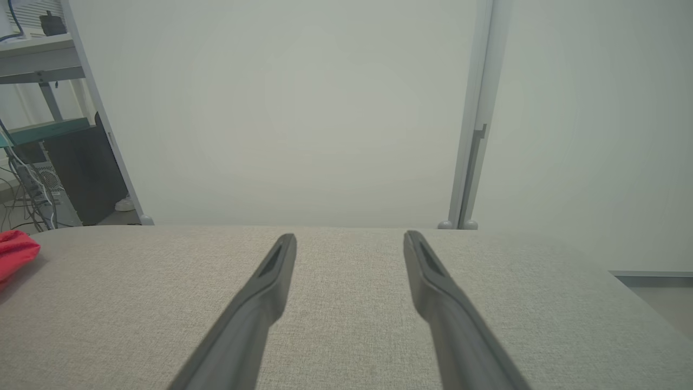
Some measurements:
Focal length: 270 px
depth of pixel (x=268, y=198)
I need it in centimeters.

about 78 cm

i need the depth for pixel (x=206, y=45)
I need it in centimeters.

about 61 cm

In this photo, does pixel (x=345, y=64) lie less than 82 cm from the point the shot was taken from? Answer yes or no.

yes

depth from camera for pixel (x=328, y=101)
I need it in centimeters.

about 64 cm

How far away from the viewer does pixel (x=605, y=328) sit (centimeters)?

about 26 cm

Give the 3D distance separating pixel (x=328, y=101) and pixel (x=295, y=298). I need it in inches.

about 20 in

